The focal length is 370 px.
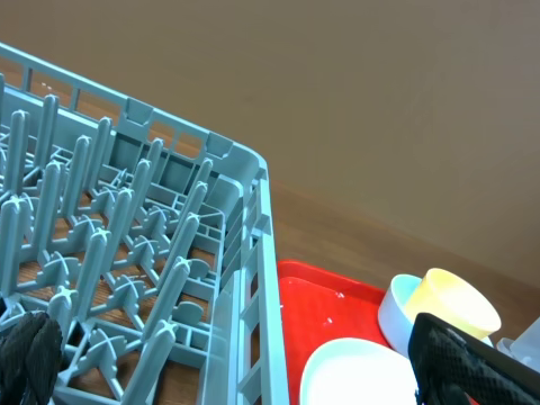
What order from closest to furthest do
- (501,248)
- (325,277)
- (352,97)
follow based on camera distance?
(325,277)
(352,97)
(501,248)

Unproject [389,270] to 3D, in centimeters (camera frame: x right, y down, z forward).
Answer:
(17.6, 10.1, 56.0)

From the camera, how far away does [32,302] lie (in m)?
0.233

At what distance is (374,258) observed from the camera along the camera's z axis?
1.876 ft

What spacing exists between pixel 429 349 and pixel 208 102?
532 millimetres

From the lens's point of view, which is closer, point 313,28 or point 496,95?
point 313,28

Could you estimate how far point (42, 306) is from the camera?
23.6 centimetres

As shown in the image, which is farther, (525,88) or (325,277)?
(525,88)

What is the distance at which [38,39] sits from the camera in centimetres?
50.4

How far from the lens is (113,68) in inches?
20.93

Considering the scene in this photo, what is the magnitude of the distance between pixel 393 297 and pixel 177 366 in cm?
24.4

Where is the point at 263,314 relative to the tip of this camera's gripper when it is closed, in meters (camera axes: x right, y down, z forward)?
(0.006, 0.032, 0.120)

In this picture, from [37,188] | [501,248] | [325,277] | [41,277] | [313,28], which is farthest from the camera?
[501,248]

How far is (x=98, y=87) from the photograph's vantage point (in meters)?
0.376

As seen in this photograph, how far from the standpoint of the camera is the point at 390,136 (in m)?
0.616

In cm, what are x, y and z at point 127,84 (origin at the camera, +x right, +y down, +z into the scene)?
(-22.0, -18.2, 54.5)

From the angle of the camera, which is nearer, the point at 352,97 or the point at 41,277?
the point at 41,277

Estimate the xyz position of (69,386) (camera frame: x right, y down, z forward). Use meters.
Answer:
(-0.123, 0.113, 0.211)

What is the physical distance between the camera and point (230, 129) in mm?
592

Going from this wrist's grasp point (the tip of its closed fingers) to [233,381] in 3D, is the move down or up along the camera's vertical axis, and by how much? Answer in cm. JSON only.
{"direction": "down", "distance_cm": 7.1}

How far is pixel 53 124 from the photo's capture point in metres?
0.337

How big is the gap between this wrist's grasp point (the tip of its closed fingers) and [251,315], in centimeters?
14.8

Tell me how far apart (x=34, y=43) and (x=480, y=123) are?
2.300 feet

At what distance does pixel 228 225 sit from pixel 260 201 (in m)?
0.099

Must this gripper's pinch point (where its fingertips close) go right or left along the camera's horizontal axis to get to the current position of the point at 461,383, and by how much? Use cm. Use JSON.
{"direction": "right", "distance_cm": 4.9}

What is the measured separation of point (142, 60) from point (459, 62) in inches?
18.58
